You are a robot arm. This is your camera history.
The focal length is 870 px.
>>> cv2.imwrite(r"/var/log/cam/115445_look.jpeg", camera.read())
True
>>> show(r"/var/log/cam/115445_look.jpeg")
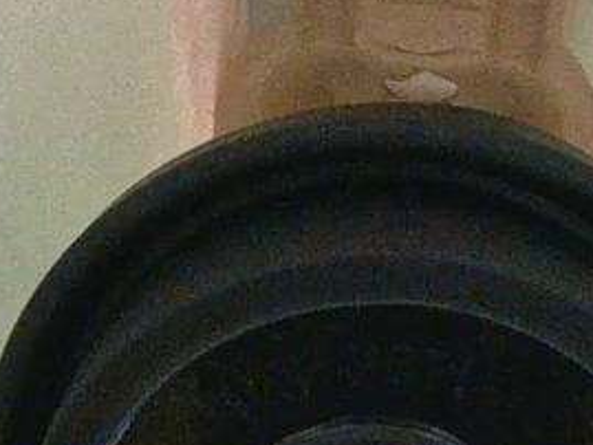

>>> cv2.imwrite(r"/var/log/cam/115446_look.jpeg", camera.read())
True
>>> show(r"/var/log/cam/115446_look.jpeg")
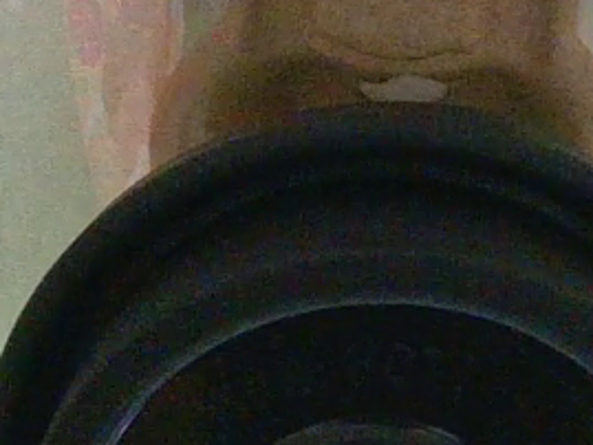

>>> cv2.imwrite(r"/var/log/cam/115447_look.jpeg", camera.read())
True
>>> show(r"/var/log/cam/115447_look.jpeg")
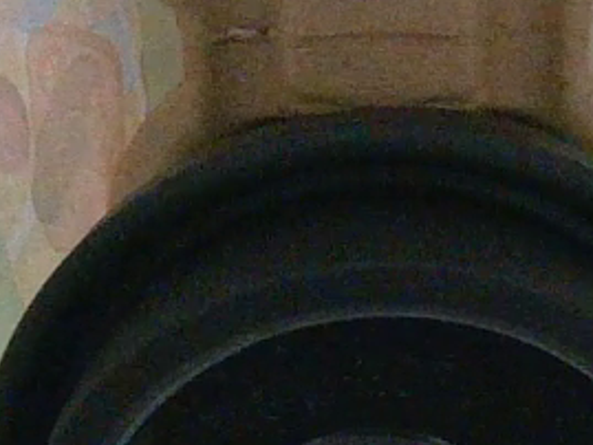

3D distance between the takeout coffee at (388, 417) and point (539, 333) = 0.6 inches
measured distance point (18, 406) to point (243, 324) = 1.5 inches
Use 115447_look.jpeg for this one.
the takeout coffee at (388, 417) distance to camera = 3.2 inches
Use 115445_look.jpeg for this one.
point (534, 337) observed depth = 2.9 inches
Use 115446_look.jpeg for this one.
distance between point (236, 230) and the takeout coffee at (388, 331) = 0.7 inches
